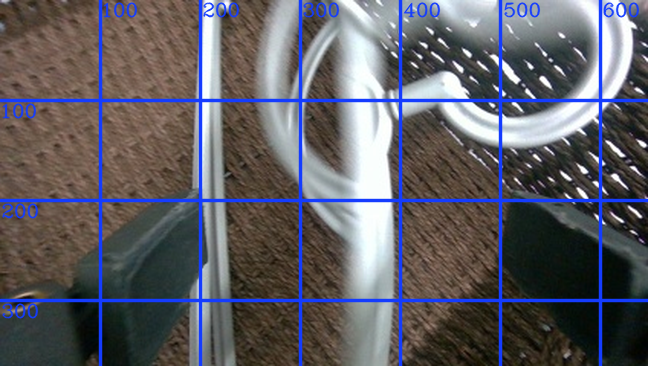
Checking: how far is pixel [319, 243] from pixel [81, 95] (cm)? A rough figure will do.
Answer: Around 17 centimetres.
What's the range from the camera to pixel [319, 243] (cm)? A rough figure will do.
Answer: Around 19 centimetres.
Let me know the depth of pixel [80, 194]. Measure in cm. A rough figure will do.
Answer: Around 19 centimetres.
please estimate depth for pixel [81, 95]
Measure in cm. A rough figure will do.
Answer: Around 21 centimetres.
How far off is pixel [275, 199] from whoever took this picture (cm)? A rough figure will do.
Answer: Around 20 centimetres.
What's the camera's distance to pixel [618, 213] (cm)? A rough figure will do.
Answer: Around 16 centimetres.
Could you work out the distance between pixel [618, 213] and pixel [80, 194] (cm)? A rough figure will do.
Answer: Around 29 centimetres.
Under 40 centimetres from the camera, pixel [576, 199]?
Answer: Yes.
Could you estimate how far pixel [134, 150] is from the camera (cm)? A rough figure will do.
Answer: Around 20 centimetres.
